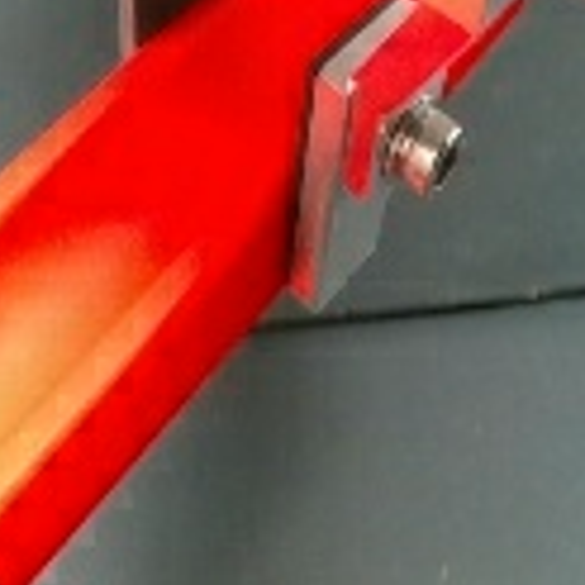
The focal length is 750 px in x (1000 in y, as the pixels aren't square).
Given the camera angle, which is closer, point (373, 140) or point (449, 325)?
point (373, 140)

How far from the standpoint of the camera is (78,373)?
0.370 ft

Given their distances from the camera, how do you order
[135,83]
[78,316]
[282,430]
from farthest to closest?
[282,430], [135,83], [78,316]

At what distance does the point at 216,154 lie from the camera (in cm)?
13.5

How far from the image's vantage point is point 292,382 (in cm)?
32.4

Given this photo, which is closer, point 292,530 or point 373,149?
point 373,149

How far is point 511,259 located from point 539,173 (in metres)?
0.030

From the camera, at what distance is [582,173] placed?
1.130ft

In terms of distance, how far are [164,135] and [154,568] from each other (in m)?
0.179

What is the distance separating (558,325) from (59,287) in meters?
0.285

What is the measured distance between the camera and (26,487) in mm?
105

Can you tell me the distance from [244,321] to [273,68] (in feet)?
0.122

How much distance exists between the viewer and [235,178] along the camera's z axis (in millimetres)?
134

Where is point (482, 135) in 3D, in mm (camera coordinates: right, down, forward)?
(80, -50, 330)

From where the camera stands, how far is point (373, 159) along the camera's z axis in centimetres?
12.1

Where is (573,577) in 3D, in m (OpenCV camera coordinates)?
(0.108, 0.084, 0.302)

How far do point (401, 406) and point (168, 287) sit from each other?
0.216 m

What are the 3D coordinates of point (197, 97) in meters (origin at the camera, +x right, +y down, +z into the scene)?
(-0.018, -0.027, 0.139)

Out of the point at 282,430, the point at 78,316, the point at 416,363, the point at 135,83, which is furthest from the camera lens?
the point at 416,363

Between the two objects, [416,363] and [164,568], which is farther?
[416,363]

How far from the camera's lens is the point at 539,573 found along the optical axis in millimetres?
301

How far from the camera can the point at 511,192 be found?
13.33 inches
